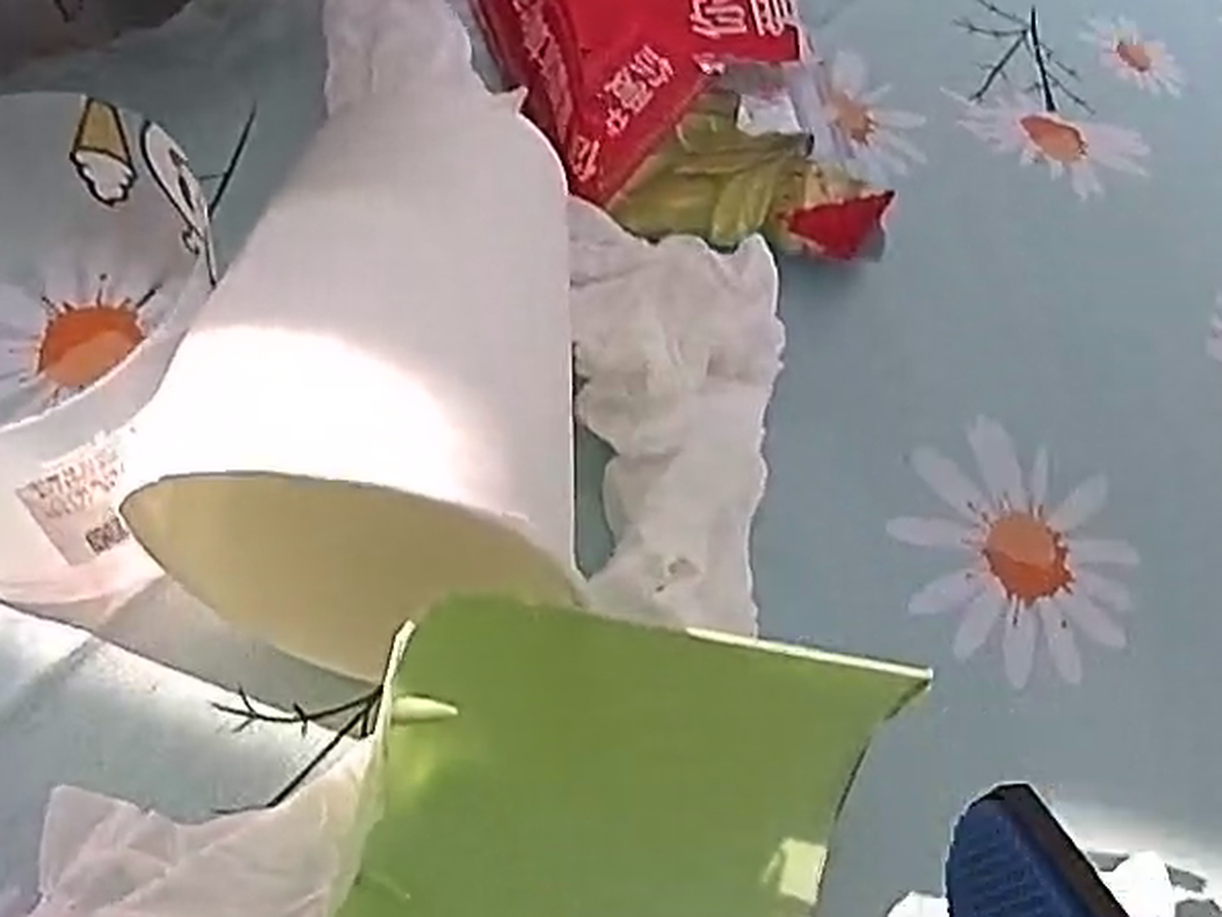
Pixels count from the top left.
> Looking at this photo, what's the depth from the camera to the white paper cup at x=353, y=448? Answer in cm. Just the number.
16.8
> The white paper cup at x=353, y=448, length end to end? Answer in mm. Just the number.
100
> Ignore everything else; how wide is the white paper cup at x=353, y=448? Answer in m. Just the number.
0.063
